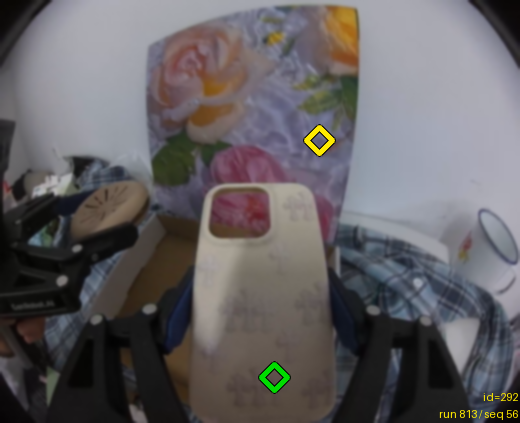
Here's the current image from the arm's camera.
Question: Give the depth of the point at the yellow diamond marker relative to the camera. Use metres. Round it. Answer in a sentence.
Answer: I'd say 0.19 m.

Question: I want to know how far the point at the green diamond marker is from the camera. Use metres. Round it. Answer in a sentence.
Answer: That's 0.07 m.

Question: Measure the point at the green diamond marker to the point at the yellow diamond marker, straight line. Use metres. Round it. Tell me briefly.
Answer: 0.20 m

